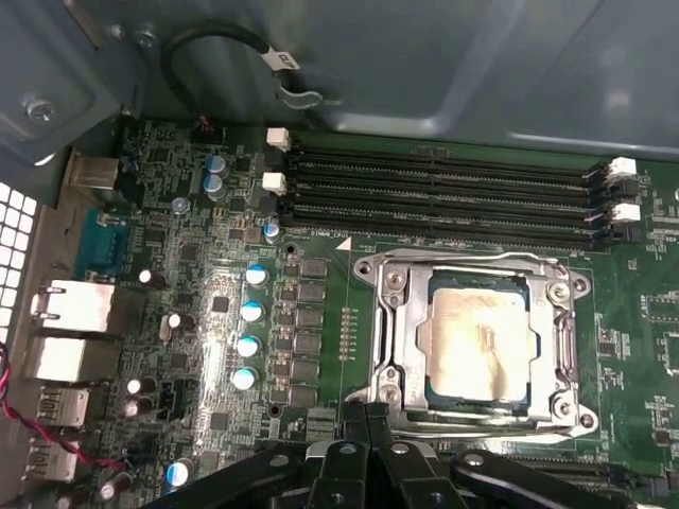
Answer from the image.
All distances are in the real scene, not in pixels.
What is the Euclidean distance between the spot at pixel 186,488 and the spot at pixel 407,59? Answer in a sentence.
The spot at pixel 186,488 and the spot at pixel 407,59 are 14.8 centimetres apart.
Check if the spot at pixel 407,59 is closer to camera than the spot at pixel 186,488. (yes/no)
no
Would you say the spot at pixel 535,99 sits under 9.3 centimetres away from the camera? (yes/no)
no
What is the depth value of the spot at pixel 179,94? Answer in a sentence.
From the lens, the spot at pixel 179,94 is about 16.2 centimetres away.
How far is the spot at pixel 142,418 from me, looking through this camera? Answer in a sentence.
The spot at pixel 142,418 appears at a camera distance of 16.3 centimetres.
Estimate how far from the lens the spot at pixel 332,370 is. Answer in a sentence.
Relative to the camera, the spot at pixel 332,370 sits at a depth of 17.1 centimetres.
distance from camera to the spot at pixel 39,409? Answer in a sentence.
From the viewpoint of this photo, the spot at pixel 39,409 is 14.9 centimetres away.
